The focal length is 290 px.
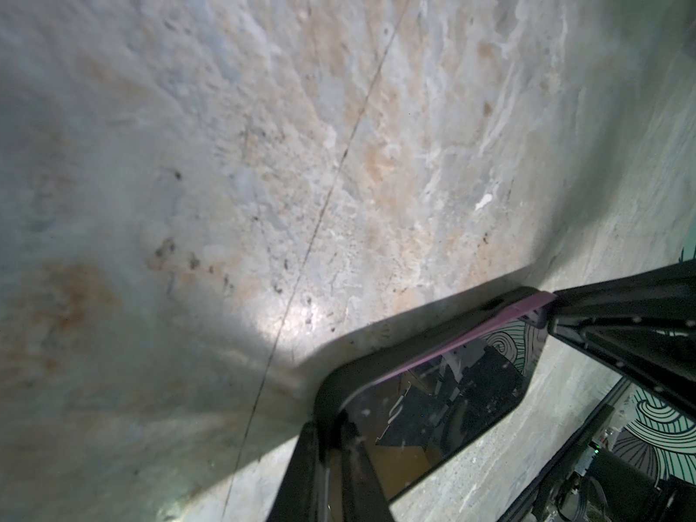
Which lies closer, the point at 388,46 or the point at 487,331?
the point at 388,46

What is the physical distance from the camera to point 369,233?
3.69 inches

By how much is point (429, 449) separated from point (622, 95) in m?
0.212

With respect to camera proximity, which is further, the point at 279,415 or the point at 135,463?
the point at 279,415

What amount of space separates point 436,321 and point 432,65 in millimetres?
89

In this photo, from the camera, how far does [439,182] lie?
0.107 metres

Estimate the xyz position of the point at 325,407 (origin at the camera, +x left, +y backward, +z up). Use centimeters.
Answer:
(0.7, -9.1, -4.3)

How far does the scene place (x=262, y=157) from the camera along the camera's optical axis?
0.224 feet

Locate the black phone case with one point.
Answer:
(332, 384)

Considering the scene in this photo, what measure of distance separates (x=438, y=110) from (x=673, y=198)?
0.390 metres

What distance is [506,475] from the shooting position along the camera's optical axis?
257mm

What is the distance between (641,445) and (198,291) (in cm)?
85.3

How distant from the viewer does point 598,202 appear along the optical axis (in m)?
0.206

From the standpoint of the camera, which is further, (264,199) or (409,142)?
(409,142)

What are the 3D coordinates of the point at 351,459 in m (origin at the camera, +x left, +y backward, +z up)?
(-0.001, -0.074, -0.048)

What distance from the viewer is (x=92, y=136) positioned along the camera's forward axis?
4.9 centimetres

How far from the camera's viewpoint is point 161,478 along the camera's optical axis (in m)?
0.072

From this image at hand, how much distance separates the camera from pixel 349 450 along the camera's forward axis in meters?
0.078
